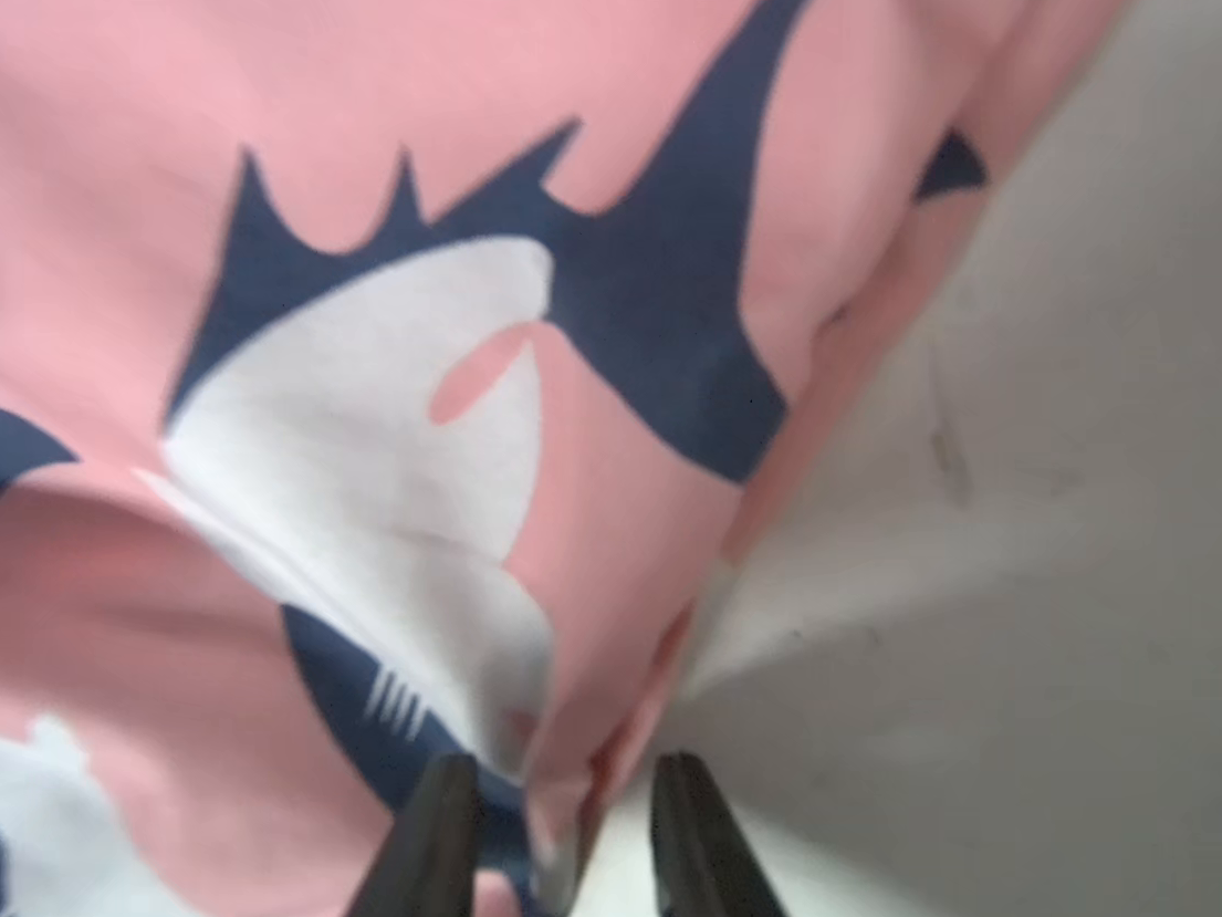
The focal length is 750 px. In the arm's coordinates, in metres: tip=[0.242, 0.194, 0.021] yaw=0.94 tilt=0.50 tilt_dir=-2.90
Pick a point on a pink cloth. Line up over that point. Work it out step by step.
Pink cloth: at (315, 144)
Spot straight below the gripper: (567, 780)
Gap right in the image ≈ -0.031 m
Gap up in the image ≈ 0.075 m
Image right, in the arm's axes = (cos(yaw), sin(yaw)) = (cos(0.94), sin(0.94)) = (0.590, 0.808)
Image up, in the arm's axes = (-sin(yaw), cos(yaw)) = (-0.808, 0.590)
Move = gap right × image right + gap up × image up = -0.031 × (0.590, 0.808) + 0.075 × (-0.808, 0.590) = (-0.079, 0.019) m
New position = tip + move = (0.242, 0.194) + (-0.079, 0.019) = (0.163, 0.213) m
Distance to move = √((-0.079)² + 0.019²) = 0.081 m
Lined up to begin with (within 0.02 m)? 0.081 ≥ 0.02, so no
